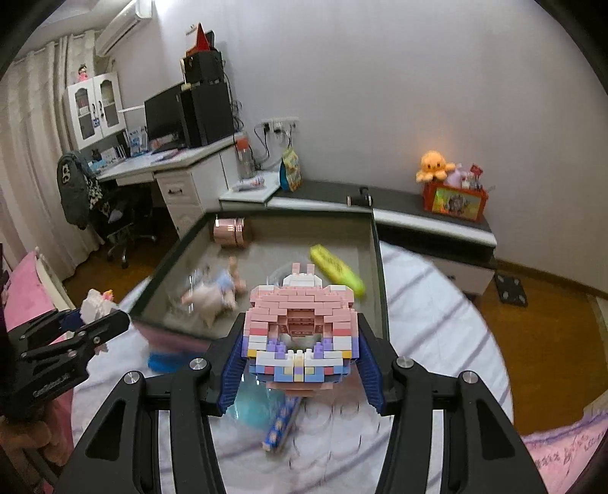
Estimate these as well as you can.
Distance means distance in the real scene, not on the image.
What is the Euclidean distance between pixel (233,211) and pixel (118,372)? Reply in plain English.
That's roughly 30.0 cm.
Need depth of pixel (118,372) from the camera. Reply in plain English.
Approximately 20.4 cm.
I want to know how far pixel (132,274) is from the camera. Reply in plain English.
Around 144.1 cm.
